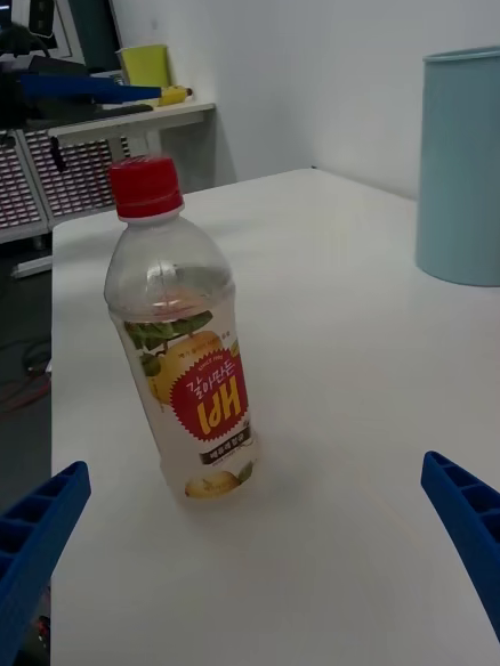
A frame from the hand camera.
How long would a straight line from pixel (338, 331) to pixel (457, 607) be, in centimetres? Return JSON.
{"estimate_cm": 27.1}
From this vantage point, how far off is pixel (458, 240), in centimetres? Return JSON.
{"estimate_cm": 48.4}
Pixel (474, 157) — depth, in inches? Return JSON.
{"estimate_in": 17.1}
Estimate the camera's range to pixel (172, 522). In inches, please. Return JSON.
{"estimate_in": 11.1}
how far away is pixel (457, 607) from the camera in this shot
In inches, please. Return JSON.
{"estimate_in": 8.6}
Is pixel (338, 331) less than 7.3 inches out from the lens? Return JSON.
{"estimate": false}
